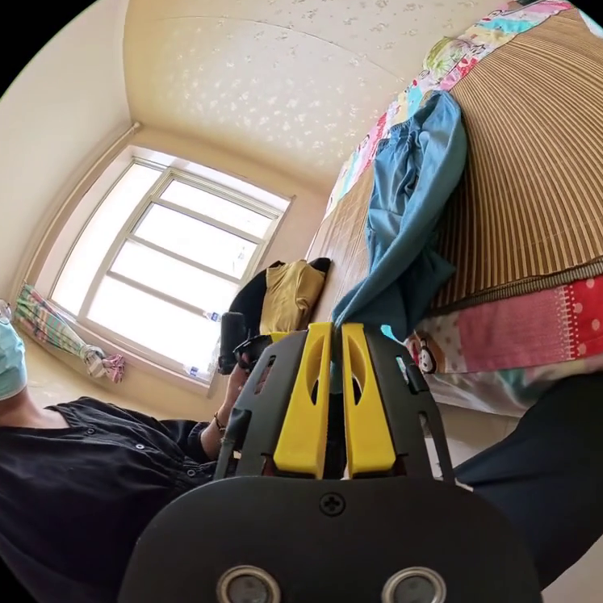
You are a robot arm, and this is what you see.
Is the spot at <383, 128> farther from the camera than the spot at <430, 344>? Yes
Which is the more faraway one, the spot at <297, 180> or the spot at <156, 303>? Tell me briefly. The spot at <297, 180> lies farther out.
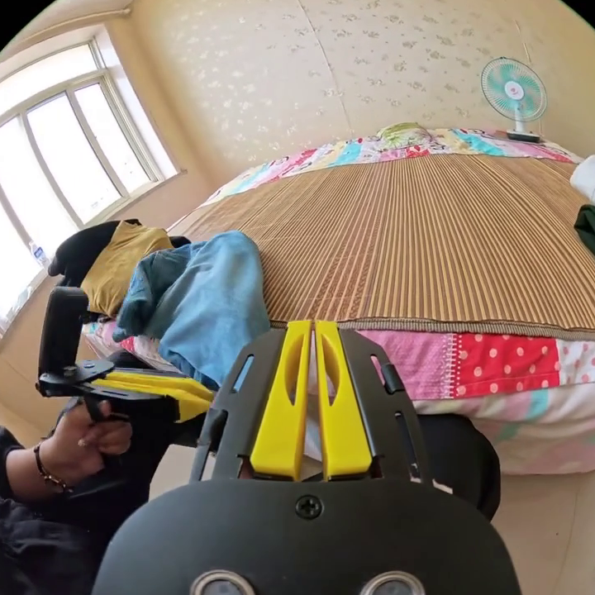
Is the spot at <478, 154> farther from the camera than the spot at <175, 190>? No
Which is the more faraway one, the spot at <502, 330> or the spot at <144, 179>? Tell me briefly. The spot at <144, 179> lies farther out.
